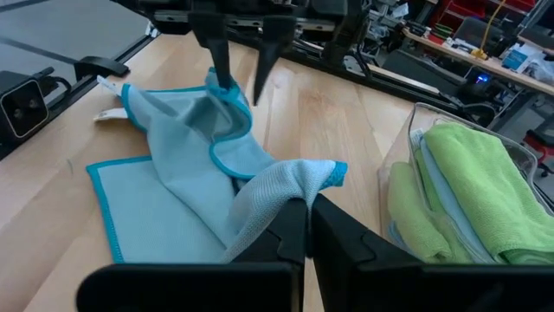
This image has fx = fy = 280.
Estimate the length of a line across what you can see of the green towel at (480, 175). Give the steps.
Real size ~ 15.7 cm
Edges: (444, 124), (536, 256)
Apparent size = sqrt((536 - 444)**2 + (256 - 124)**2) = 161 px
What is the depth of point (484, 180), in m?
0.282
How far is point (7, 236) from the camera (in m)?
0.197
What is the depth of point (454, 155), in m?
0.300
